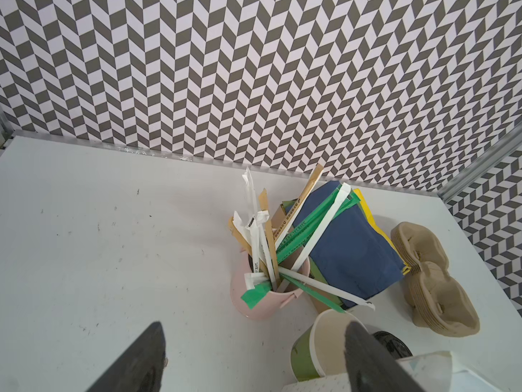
<question>which way from the jaws is the dark blue napkin at pixel (x=353, y=252) in the image, right or left?
Options: left | right</question>
<answer>right</answer>
<question>Which way, up or down in the image, would the open green cup at pixel (x=319, y=342) have to slide to end up at the dark blue napkin at pixel (x=353, y=252)?
Options: down | up</question>
<answer>up</answer>
<question>Relative to the gripper, is the open green cup at pixel (x=319, y=342) positioned on the left or the right in this image?
Options: right | left</question>
<answer>right</answer>
